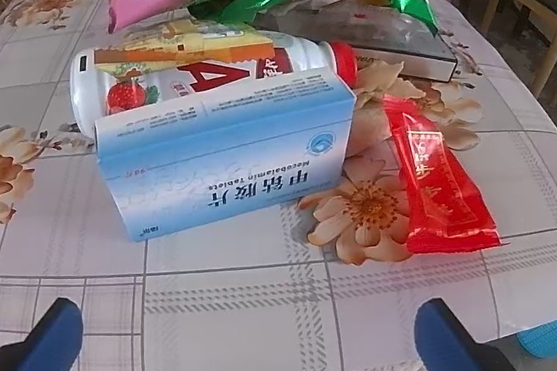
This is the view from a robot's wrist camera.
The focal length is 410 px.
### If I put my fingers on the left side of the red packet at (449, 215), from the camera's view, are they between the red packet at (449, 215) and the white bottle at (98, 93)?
Yes

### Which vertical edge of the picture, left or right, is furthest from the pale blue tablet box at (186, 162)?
Right

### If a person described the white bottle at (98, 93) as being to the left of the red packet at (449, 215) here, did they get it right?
Yes

